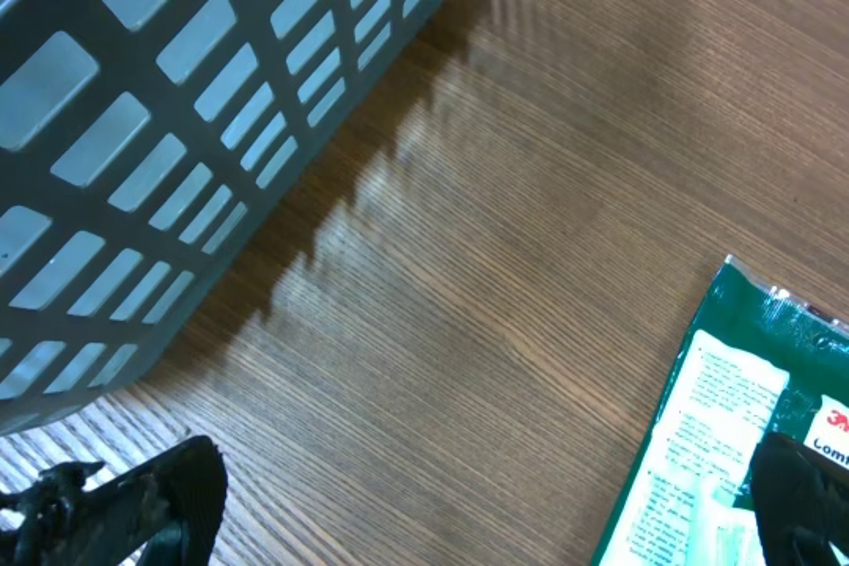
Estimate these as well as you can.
[INFO] required lateral move for the green package: right
[INFO] the green package forward offset from the gripper tips along the gripper's pointing direction: 0.15 m
